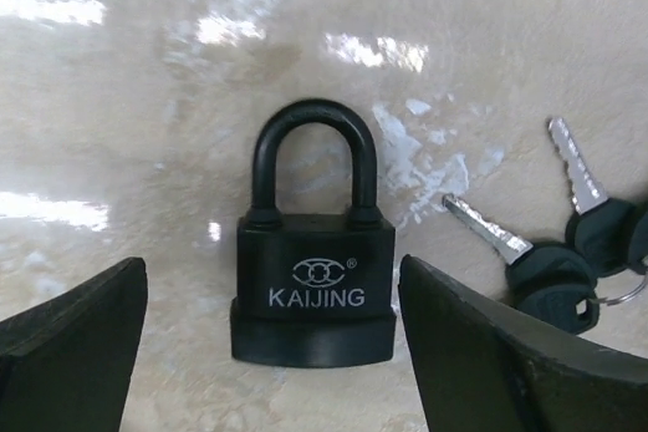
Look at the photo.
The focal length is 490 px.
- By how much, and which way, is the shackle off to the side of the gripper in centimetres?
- 1.2cm right, more or less.
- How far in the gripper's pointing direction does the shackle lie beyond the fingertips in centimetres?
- Still 4.5cm.
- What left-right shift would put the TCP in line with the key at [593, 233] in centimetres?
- Should be 11.5cm right.
